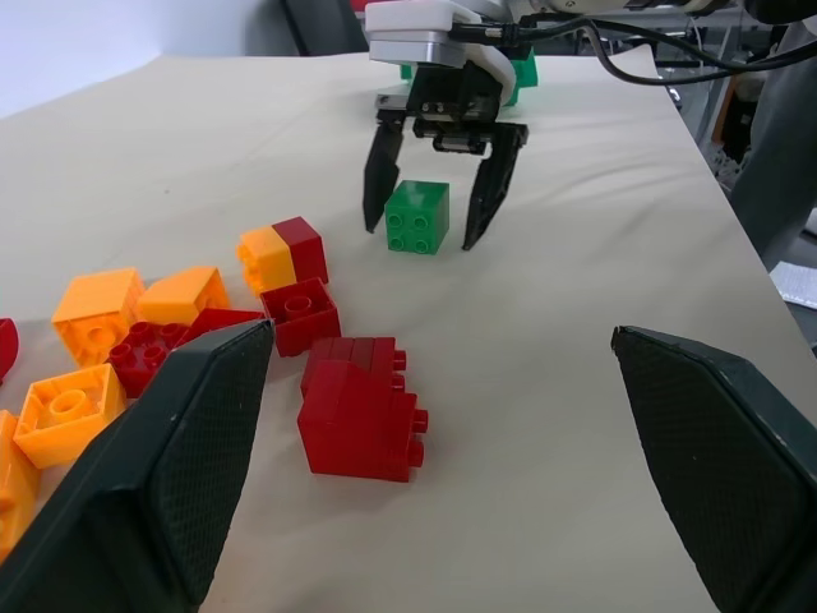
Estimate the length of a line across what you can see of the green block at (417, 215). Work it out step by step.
Actual span ~ 4.6 cm
Endpoints: (417, 181), (417, 252)
Span in the image = 252 - 181 = 71 px
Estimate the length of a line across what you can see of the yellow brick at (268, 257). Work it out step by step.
Actual span ~ 2.5 cm
Endpoints: (244, 266), (289, 251)
Span in the image = sqrt((289 - 244)**2 + (266 - 251)**2) = 47 px
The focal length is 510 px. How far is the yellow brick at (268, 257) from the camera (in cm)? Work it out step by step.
Depth = focal length * actual span / span in the image = 510 * 2.5 / 47 = 27.1 cm
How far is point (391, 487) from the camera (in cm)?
17.8
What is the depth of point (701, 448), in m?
0.074
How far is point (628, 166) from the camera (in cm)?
40.7
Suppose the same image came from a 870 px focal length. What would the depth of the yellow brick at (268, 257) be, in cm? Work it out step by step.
Depth = focal length * actual span / span in the image = 870 * 2.5 / 47 = 46.3 cm
